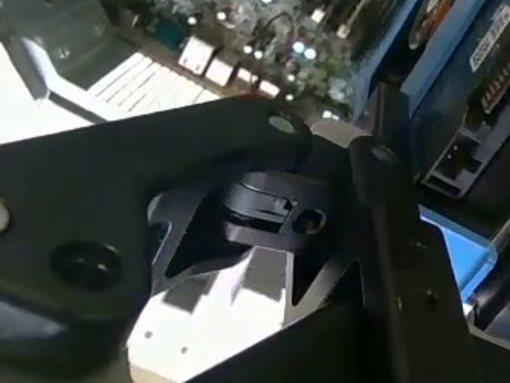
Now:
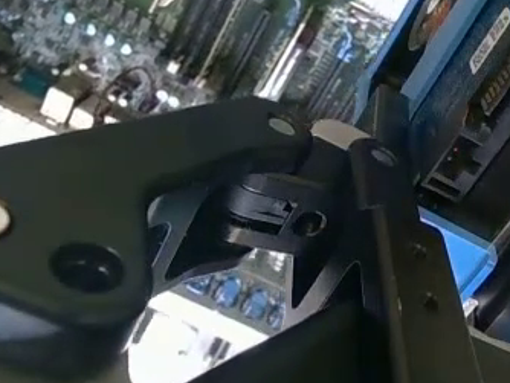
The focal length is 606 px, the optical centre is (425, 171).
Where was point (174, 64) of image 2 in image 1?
[319, 13]
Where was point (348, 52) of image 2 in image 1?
hidden
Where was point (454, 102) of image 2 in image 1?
moved
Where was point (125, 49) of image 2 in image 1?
out of view
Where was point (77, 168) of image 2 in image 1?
on the gripper
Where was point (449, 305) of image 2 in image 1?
on the gripper
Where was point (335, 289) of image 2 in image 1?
on the gripper
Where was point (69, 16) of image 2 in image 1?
out of view
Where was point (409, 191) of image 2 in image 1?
on the gripper
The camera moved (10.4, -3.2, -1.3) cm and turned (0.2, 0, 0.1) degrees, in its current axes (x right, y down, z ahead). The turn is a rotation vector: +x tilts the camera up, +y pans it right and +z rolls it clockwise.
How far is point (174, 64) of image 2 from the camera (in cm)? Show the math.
Match in image 1: (319, 13)
Lens distortion: small
Corrected for the turn = (319, 13) rotated by (-0.2, 0, -0.1) degrees = (319, 15)
Shift in x = 319 - 174 = 145 px
Pixels from centre = 319 - 425 = -106 px
Depth = (focal length * move right - pixels from centre * move ahead) / shift = (606 * 10.4 - (-106) * (-1.3)) / 145 = (6302.4 - 137.8) / 145 = 6164.6 / 145 = 42.5 cm
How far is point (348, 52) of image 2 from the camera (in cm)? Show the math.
Match in image 1: hidden, so can't triangulate
Depth: about 43.8 cm
